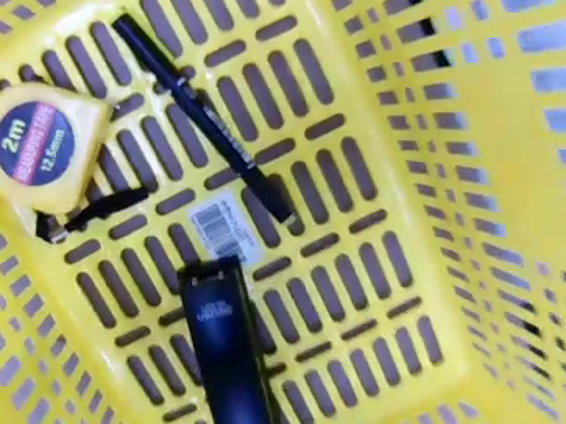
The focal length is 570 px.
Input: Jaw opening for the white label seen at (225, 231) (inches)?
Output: 1.0 in
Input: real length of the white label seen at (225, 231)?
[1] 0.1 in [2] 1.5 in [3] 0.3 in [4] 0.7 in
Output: [2]
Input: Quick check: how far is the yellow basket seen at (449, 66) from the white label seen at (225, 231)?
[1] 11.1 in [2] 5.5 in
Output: [2]
